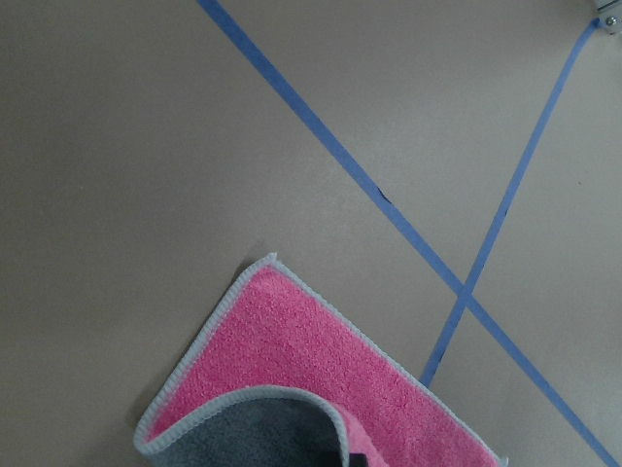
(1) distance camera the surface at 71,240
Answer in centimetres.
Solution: About 19.2 cm
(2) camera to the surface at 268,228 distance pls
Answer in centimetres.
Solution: About 24.3 cm
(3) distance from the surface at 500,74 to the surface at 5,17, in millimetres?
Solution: About 341 mm
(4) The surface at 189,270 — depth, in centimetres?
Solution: About 21.8 cm
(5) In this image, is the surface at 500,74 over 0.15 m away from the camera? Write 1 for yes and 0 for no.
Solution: 1
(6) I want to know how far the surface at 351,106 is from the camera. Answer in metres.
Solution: About 0.283 m
